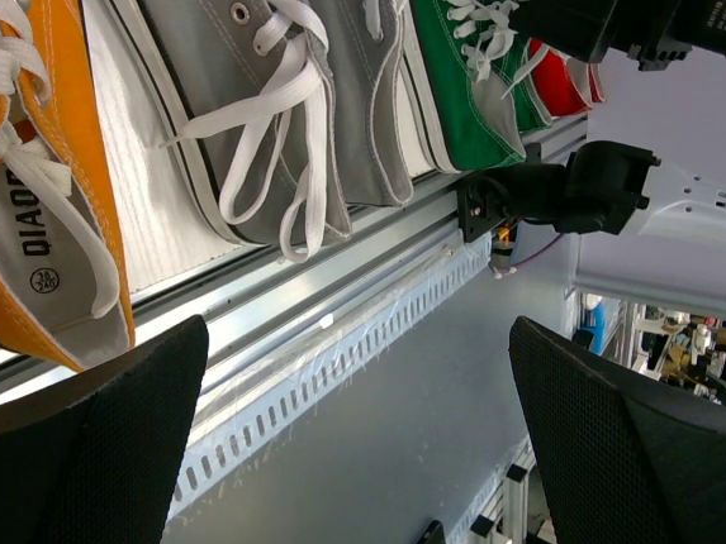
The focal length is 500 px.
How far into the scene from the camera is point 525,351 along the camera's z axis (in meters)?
0.13

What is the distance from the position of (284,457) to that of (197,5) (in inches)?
11.84

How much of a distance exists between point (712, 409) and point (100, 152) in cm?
20.9

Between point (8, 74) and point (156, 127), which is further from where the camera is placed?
point (156, 127)

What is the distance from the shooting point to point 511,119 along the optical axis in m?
0.42

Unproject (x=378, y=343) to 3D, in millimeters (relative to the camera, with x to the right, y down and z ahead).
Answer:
(14, 63, 442)

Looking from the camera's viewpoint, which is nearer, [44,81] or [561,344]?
[561,344]

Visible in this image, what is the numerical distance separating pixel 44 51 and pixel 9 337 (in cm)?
10.1

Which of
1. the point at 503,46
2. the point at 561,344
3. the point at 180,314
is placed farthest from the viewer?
the point at 503,46

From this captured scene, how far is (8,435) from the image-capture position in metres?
0.06

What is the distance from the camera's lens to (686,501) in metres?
0.07

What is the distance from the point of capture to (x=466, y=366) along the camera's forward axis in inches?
23.23

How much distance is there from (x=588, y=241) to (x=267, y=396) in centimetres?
68.2

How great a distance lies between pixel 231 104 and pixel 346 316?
0.697 feet

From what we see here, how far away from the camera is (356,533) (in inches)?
18.37

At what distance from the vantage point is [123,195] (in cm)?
24.7

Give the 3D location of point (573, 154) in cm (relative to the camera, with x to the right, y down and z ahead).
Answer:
(21.8, -12.1, 50.8)

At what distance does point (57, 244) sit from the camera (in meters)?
0.21

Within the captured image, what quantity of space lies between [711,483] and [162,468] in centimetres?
10.3

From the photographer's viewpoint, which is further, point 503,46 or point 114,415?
point 503,46

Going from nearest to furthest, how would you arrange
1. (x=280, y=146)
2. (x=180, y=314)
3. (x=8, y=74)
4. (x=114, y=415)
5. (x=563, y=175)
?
(x=114, y=415) → (x=8, y=74) → (x=280, y=146) → (x=180, y=314) → (x=563, y=175)

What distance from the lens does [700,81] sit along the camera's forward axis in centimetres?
66.6

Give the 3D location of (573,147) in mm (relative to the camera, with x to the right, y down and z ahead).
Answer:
(324, -192, 755)
